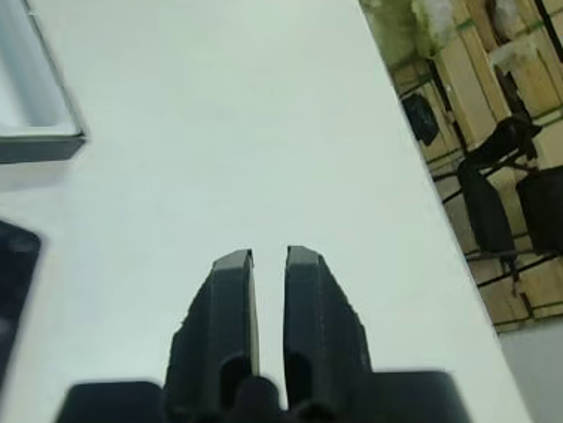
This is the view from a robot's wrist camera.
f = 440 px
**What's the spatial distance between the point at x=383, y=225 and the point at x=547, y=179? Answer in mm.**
Approx. 2063 mm.

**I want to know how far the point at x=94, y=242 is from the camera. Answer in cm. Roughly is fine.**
Approx. 22 cm.

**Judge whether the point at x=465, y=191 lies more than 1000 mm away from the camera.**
Yes.

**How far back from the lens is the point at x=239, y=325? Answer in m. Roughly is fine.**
Approx. 0.08 m.

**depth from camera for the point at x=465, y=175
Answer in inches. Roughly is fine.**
Approx. 88 in.

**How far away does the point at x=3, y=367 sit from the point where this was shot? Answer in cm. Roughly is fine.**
Approx. 16 cm.

